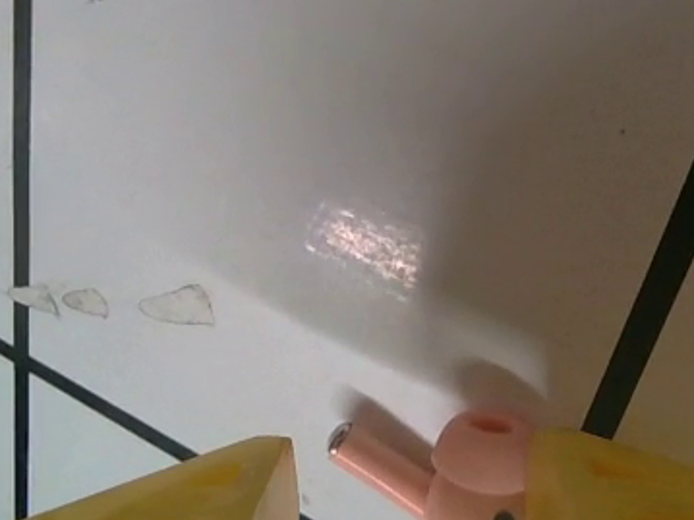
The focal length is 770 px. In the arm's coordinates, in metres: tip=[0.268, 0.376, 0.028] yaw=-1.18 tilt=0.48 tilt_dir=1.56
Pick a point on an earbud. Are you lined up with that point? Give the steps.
Earbud: at (468, 503)
Going straight down, the gripper lands at: (440, 430)
Error right in the picture ~ 0.006 m
Error up in the picture ~ -0.007 m
Picture right, in the arm's axes = (cos(yaw), sin(yaw)) = (cos(-1.18), sin(-1.18)) = (0.381, -0.925)
Picture up, in the arm's axes = (-sin(yaw), cos(yaw)) = (0.925, 0.381)
Move = error right * picture right + error up * picture up = 0.006 * (0.381, -0.925) + (-0.007) * (0.925, 0.381) = (-0.004, -0.008) m
Target = tip + move = (0.268, 0.376) + (-0.004, -0.008) = (0.264, 0.368) m
Distance to move = sqrt((-0.004)**2 + (-0.008)**2) = 0.009 m
Lined up (within 0.02 m)? 0.009 < 0.02, so yes
